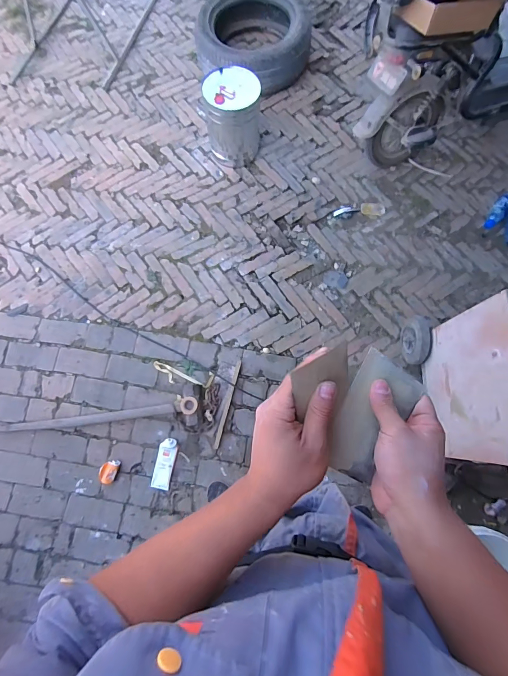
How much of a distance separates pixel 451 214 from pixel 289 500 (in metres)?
1.744

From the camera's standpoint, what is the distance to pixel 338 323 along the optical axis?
148.4cm

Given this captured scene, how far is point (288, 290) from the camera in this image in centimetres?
152.0

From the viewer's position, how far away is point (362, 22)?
1.765 metres

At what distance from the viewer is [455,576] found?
0.941 ft

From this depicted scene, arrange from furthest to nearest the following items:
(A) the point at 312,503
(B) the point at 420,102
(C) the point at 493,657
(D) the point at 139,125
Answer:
(D) the point at 139,125 → (B) the point at 420,102 → (A) the point at 312,503 → (C) the point at 493,657

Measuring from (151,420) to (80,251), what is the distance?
0.846 meters

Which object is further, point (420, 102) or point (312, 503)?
point (420, 102)

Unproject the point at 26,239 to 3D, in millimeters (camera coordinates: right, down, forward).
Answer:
(-1063, -461, 1596)

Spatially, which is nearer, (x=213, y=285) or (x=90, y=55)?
(x=213, y=285)

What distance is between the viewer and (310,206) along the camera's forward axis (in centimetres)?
161.2

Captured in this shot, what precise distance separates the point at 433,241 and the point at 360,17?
1291 millimetres

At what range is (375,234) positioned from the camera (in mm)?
1579

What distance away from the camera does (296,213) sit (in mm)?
1614

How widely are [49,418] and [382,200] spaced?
175.8 centimetres

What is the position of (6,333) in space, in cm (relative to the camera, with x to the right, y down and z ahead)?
(-107.3, -2.3, 149.3)

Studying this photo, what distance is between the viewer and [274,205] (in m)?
1.610

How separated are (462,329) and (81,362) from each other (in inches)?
57.47

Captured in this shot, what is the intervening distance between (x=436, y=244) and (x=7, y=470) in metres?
2.063

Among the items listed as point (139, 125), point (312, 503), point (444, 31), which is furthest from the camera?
point (139, 125)

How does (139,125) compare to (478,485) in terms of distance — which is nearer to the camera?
(478,485)

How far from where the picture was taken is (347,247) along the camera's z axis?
157.0cm

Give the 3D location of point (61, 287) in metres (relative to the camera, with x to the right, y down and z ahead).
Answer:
(-0.861, -0.228, 1.536)
